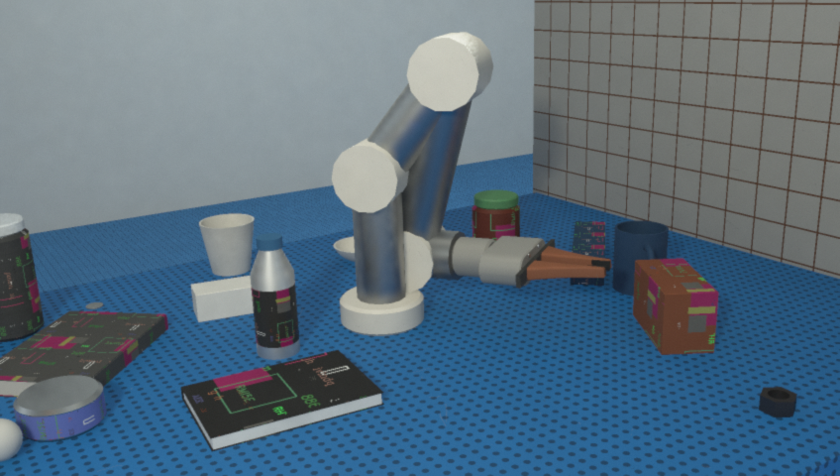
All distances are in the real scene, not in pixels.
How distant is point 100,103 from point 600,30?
10.093 ft

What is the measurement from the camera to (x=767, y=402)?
0.85 meters

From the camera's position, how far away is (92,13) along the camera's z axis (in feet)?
12.70

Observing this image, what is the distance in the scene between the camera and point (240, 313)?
114.3 centimetres

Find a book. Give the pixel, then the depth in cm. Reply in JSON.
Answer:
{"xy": [278, 399], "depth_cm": 88.0}

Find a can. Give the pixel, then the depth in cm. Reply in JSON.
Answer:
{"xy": [59, 408], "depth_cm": 83.3}

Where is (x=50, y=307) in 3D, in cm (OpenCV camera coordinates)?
(-51.9, 9.8, 119.5)

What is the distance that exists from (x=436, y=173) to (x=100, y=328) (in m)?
0.46

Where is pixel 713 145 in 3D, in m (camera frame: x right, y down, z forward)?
(0.466, -0.147, 1.350)

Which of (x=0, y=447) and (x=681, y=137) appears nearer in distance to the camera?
(x=0, y=447)

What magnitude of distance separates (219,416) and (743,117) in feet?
2.95

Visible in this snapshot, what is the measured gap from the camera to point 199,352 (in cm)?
103.4

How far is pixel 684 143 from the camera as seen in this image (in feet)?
4.59

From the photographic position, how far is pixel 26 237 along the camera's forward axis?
3.530 feet

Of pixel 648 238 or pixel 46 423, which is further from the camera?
pixel 648 238

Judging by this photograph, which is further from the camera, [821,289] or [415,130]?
[821,289]

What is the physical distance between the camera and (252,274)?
0.99 metres

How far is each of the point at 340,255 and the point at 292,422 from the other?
1.827 feet

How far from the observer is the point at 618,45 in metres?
1.48
